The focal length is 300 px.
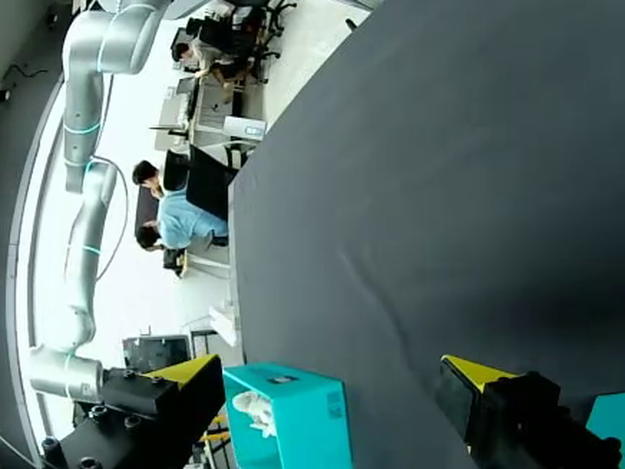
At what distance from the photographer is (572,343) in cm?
19.0

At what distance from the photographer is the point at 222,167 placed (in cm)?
209.7

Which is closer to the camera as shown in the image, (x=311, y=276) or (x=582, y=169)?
(x=582, y=169)

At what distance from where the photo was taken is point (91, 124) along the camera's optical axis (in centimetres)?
53.8

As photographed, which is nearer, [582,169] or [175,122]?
[582,169]

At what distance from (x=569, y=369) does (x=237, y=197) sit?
1.084 m

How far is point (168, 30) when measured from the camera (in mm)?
3548

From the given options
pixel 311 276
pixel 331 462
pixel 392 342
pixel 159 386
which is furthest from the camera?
pixel 311 276

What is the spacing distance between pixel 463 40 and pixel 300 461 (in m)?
0.685

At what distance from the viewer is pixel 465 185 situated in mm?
317

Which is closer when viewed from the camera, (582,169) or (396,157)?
(582,169)

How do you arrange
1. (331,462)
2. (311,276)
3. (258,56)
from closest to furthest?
(331,462), (311,276), (258,56)

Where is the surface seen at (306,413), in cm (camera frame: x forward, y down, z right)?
(44.0, 29.6, -1.5)

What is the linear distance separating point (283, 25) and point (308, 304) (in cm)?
363.7

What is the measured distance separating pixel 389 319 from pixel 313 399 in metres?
0.196

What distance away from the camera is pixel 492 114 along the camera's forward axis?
0.922 ft

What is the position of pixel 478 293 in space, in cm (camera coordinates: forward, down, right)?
(29.4, 6.4, 18.2)

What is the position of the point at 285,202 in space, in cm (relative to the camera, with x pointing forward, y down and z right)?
(72.1, -7.5, -6.4)

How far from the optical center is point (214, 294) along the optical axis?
308.1 centimetres

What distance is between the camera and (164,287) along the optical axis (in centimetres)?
284.2

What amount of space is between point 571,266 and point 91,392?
0.783m

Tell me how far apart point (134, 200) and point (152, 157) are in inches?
21.88

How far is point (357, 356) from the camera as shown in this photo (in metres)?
0.463
